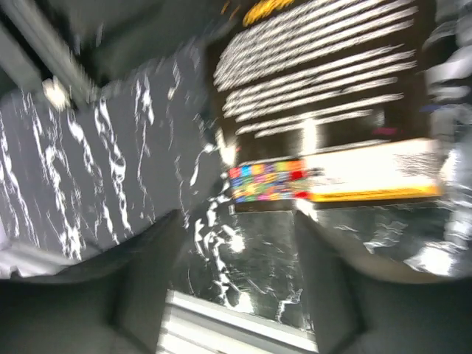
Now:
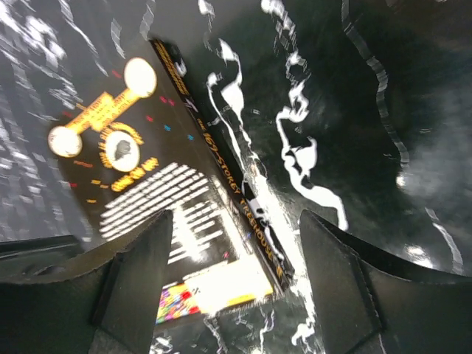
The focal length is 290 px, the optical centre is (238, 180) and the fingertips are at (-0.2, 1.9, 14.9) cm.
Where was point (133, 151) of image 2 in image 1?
out of view
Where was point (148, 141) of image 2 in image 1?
out of view
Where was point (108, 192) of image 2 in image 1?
[237, 23]
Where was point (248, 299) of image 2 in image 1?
[393, 195]
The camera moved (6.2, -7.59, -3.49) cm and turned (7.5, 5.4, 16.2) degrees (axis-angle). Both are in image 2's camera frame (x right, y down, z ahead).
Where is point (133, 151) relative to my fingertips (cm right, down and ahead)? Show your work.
Match in image 1: out of view, so can't triangulate
Depth by eye ~ 21.4 cm
Right of the camera ~ -7.9 cm
Down from the camera ~ -2.1 cm
From the fingertips = (right, down, depth) - fingertips = (-7.9, -2.1, 21.4) - (-0.2, 1.9, 14.9) = (-7.7, -4.0, 6.5) cm
Is that point where the fingertips would close? no
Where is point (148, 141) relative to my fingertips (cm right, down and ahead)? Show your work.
Match in image 1: out of view, so can't triangulate
Depth by eye ~ 20.6 cm
Right of the camera = (x - centre x) * depth / focal length = (148 - 238) * 20.6 / 290 = -6.4 cm
Down from the camera = (y - centre y) * depth / focal length = (141 - 180) * 20.6 / 290 = -2.8 cm
From the fingertips = (right, down, depth) - fingertips = (-6.4, -2.8, 20.6) - (-0.2, 1.9, 14.9) = (-6.2, -4.7, 5.7) cm
Is that point where the fingertips would close? no
